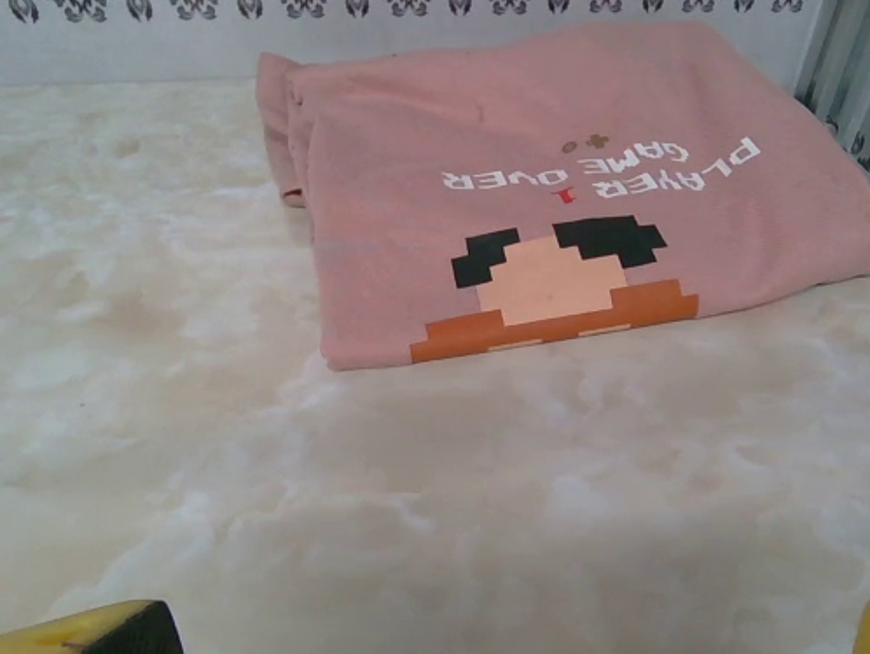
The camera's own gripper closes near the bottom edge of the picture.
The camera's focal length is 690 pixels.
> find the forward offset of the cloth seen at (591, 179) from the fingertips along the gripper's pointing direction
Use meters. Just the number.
0.233
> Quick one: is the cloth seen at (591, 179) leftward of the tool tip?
No
